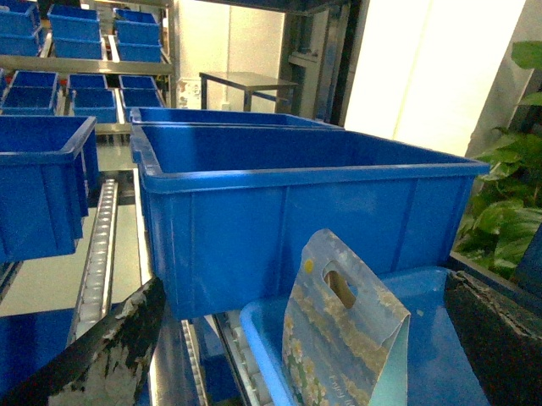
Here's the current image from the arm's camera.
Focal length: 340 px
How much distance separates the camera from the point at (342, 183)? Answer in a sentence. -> The range from the camera to the point at (342, 183) is 39 cm.
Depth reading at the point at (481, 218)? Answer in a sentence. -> From where the picture was taken, the point at (481, 218) is about 107 cm away.
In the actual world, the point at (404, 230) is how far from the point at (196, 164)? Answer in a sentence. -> The distance from the point at (404, 230) to the point at (196, 164) is 39 cm.
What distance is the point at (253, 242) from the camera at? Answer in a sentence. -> In this image, the depth of the point at (253, 242) is roughly 37 cm.
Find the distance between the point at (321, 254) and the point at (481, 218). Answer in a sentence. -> The 3D distance between the point at (321, 254) and the point at (481, 218) comes to 100 cm.
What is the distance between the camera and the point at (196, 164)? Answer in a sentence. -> The point at (196, 164) appears at a camera distance of 64 cm.
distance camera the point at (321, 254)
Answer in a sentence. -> Seen from the camera, the point at (321, 254) lies at a depth of 28 cm.
